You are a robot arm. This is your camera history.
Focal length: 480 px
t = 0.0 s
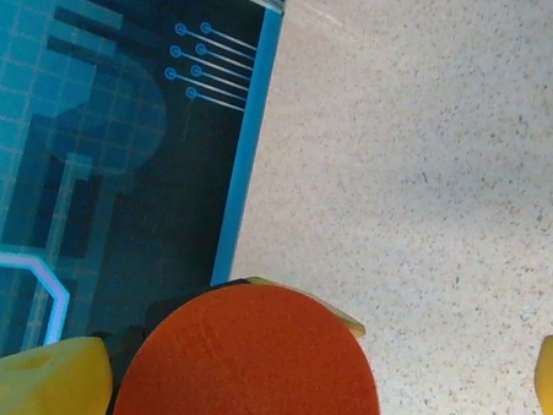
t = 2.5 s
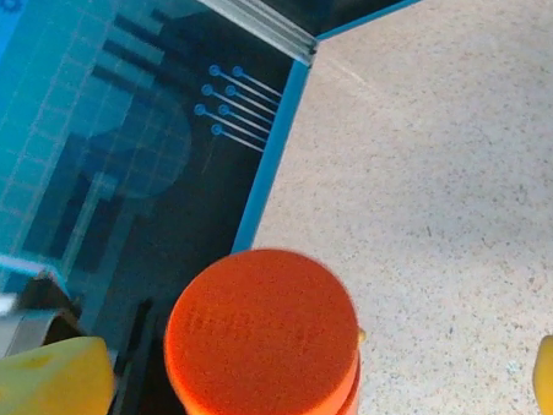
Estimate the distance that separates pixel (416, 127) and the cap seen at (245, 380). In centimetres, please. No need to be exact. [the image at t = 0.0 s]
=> 41 cm
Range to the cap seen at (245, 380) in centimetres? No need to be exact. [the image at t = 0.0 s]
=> 10 cm
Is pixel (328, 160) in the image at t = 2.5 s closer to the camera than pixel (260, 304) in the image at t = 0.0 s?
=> No
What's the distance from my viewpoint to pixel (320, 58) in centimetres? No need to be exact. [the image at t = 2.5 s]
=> 79 cm
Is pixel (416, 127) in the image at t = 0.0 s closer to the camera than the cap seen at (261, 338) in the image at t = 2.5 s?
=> No
